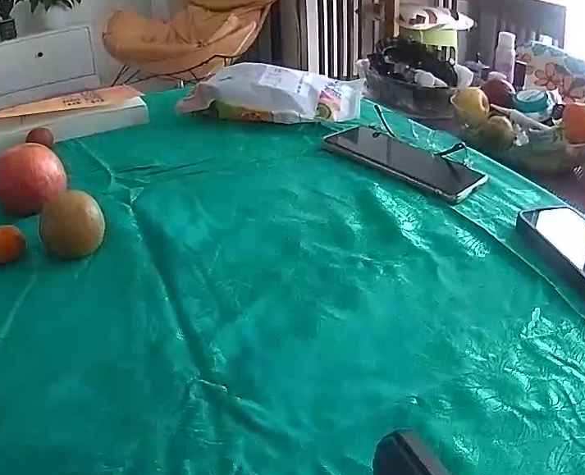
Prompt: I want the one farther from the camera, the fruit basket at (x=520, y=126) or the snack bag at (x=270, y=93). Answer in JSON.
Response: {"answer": "fruit basket"}

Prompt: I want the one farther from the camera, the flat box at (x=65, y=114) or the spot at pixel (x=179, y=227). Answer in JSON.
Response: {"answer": "flat box at (x=65, y=114)"}

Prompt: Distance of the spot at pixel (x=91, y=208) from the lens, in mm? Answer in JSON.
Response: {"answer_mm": 331}

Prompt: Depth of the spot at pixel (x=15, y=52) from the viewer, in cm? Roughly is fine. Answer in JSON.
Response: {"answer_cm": 236}

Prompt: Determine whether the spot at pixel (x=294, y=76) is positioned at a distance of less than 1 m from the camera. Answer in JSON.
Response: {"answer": true}

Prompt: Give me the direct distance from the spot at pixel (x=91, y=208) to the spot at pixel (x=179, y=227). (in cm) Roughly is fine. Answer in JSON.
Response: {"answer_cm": 7}

